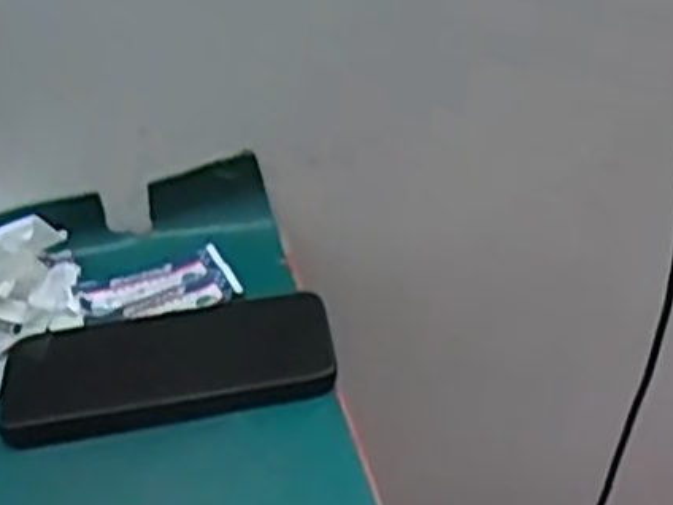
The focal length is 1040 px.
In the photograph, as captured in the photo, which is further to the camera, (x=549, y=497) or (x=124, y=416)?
(x=549, y=497)

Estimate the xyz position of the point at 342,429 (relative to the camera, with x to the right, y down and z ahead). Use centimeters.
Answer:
(0.3, 8.2, 47.8)

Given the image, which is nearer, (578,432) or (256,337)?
(256,337)

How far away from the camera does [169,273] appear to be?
2.004 feet

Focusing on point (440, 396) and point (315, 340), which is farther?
point (440, 396)

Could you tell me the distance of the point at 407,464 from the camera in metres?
0.864

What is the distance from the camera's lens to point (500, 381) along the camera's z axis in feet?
2.643

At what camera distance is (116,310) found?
0.581 metres

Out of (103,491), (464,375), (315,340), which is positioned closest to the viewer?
(103,491)

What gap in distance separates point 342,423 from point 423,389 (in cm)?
35.0

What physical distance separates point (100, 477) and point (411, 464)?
0.437 m

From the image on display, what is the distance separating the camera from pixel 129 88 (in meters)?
0.648

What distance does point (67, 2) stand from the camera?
0.617 m

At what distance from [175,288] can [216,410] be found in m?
0.124

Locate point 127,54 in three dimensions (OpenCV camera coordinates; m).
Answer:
(-0.125, -0.118, 0.629)

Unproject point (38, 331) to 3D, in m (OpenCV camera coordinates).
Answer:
(-0.162, 0.043, 0.567)

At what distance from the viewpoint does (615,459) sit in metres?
0.830

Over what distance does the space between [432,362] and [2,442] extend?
1.272 ft

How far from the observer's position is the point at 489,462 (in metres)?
0.853

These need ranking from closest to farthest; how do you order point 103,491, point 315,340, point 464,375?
1. point 103,491
2. point 315,340
3. point 464,375

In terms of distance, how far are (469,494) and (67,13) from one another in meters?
0.504

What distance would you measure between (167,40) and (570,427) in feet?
1.444

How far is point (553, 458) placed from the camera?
837 millimetres
